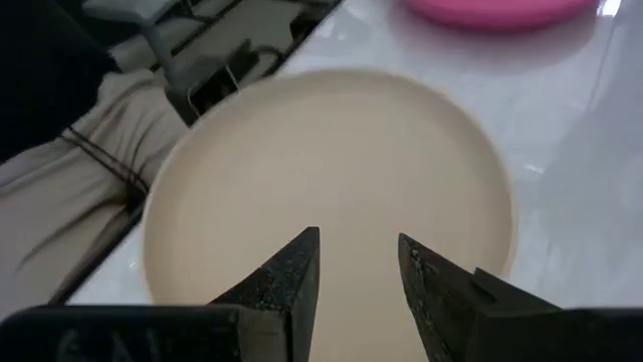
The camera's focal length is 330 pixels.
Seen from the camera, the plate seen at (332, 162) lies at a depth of 0.231 m.
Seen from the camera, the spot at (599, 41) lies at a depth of 0.255 m.
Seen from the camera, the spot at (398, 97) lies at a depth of 0.231 m.
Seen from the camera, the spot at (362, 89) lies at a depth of 0.243 m.
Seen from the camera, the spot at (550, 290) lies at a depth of 0.168 m.
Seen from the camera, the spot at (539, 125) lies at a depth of 0.225 m.
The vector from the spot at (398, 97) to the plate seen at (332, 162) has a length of 0.066 m.
